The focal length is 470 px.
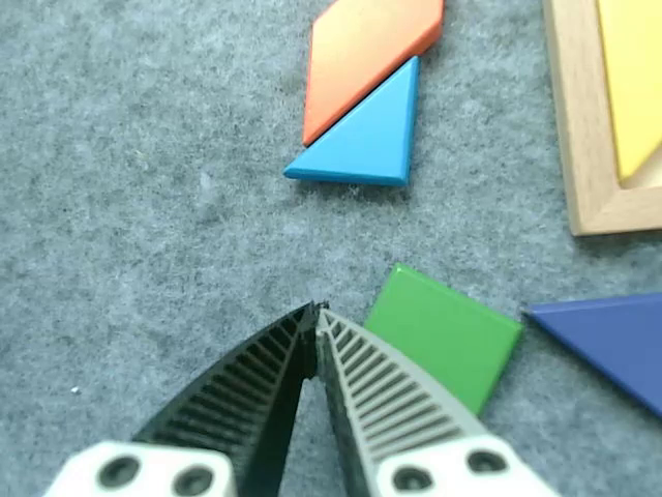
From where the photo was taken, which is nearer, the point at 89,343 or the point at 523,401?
the point at 523,401

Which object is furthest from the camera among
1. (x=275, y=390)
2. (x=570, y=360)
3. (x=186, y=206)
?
(x=186, y=206)

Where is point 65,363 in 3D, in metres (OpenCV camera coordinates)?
(-0.083, 0.036, 0.147)

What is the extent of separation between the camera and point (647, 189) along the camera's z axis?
0.112m

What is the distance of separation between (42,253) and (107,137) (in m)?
0.043

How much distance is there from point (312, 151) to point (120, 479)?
88 mm

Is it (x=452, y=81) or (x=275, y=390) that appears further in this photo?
(x=452, y=81)

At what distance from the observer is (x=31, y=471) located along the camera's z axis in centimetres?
14.8

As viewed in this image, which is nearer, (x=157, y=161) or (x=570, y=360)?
(x=570, y=360)

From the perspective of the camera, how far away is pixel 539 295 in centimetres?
12.4

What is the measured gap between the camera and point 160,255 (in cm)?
14.3

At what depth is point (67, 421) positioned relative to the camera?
0.146 meters

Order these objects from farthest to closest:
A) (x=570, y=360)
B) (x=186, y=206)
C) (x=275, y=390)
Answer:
(x=186, y=206), (x=570, y=360), (x=275, y=390)

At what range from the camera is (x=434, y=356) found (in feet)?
0.391

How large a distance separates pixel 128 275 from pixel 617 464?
145 millimetres

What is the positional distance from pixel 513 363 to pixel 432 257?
0.035 metres

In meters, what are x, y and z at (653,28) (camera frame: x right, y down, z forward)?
(0.079, -0.054, 0.113)

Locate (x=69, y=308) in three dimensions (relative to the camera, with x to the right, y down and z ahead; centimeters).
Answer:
(-8.2, 1.9, 14.8)

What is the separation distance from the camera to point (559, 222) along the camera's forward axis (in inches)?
4.86

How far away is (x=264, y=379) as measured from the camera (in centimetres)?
10.2

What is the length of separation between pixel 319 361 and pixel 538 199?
2.83 inches

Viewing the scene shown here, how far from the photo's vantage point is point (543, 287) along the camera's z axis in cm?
12.4

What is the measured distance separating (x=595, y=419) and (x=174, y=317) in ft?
0.390
